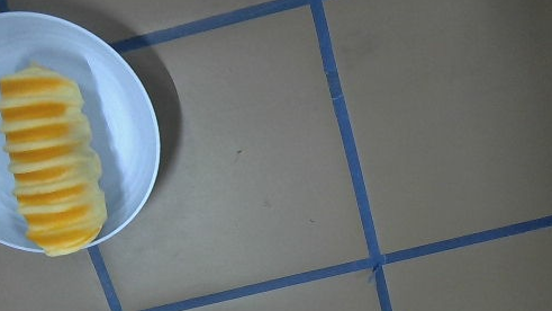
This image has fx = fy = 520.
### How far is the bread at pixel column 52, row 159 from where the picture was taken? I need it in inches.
about 15.9in

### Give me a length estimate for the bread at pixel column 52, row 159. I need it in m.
about 0.154m

